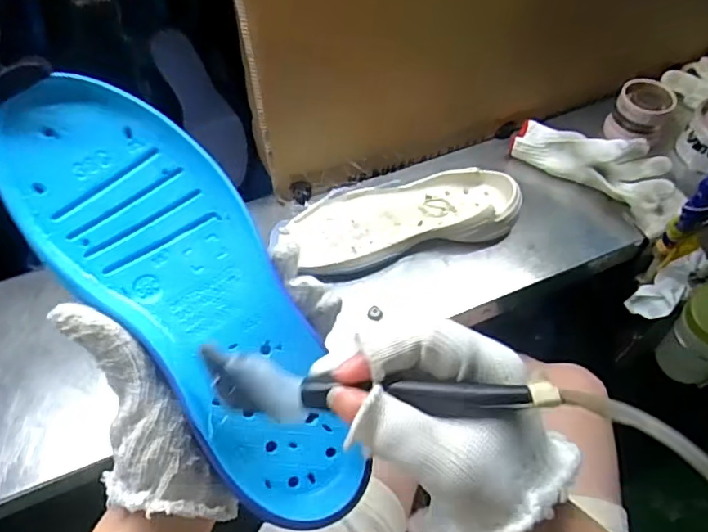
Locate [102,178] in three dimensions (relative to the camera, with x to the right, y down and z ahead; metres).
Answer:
(-0.132, -0.046, 0.296)

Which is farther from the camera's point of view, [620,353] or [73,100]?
[620,353]

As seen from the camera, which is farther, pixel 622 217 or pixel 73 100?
pixel 622 217

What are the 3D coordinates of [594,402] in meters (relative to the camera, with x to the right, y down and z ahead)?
(0.099, 0.056, 0.231)

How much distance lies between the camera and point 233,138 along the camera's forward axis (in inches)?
30.12

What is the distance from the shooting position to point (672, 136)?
75.7 cm

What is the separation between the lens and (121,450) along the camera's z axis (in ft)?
0.921

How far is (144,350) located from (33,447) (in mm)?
333

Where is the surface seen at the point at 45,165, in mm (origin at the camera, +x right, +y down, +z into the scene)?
(-157, -51, 286)

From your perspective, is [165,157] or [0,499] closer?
[165,157]

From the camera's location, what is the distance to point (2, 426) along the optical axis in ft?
1.727

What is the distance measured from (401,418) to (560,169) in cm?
55.5

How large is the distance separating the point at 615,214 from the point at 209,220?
1.837 feet

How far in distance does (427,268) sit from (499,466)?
410 mm

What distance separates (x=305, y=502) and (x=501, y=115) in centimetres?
60.7

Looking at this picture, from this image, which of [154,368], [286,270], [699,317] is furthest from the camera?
[699,317]

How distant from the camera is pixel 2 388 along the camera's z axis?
0.552 m

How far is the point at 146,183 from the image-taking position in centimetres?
30.2

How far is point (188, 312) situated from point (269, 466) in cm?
9.1

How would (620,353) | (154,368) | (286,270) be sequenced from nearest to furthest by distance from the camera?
(154,368) → (286,270) → (620,353)

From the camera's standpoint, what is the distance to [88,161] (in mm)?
293

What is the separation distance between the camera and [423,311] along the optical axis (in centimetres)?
61.3

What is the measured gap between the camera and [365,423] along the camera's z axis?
0.236 m
